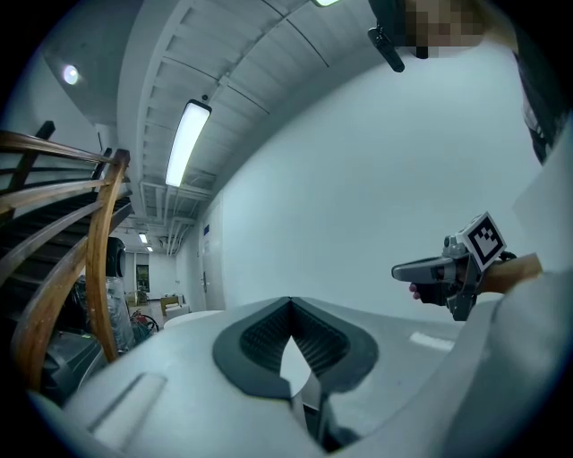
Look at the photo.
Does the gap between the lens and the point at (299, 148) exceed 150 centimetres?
Nope.
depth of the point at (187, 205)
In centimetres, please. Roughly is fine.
221
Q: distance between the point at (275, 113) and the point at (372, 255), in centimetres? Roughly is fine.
136
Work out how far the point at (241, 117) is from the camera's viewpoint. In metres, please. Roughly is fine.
1.11
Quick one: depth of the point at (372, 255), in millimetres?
481
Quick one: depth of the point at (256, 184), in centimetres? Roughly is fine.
106
